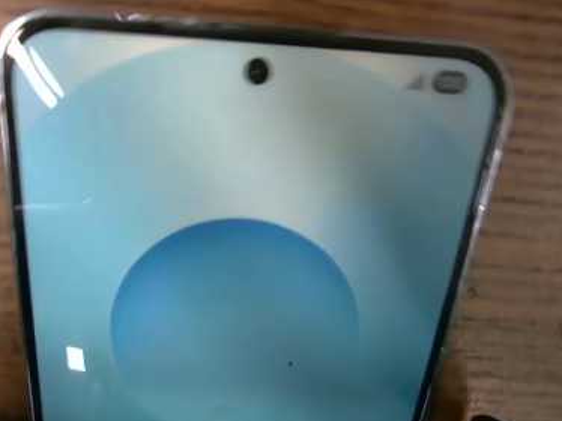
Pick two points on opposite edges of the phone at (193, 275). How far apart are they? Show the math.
True span: about 7.8 cm
Edges: (17, 275), (462, 275)
Span in pixels = 462 - 17 = 445 px
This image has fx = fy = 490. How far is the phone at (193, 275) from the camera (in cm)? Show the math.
Distance from the camera = focal length * true span / span in pixels = 490 * 7.8 / 445 = 8.6 cm
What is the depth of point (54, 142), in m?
0.076
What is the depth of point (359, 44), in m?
0.073
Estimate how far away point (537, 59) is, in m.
0.074
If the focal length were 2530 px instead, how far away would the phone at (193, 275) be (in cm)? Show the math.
Distance from the camera = focal length * true span / span in pixels = 2530 * 7.8 / 445 = 44.3 cm
